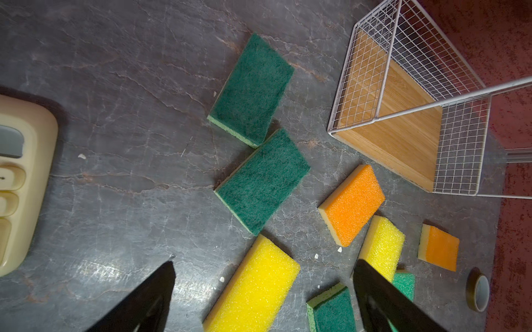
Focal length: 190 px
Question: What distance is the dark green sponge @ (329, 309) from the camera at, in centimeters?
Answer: That's 27 cm.

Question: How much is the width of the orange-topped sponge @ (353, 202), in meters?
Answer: It's about 0.07 m across.

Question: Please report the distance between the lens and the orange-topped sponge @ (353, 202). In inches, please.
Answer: Estimated at 12 in.

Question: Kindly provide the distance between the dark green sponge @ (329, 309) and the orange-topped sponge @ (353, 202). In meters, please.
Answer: Somewhere around 0.15 m.

